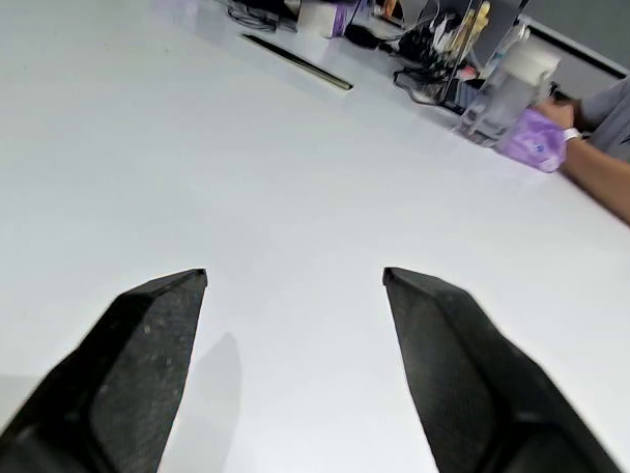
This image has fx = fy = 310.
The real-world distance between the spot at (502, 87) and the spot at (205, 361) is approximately 64.5 cm.
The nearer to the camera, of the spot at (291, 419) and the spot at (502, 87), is the spot at (291, 419).
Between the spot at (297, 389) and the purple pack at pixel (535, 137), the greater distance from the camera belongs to the purple pack at pixel (535, 137).
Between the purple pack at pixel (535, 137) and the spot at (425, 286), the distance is 68.3 cm.
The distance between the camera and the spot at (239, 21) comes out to 63.5 cm.
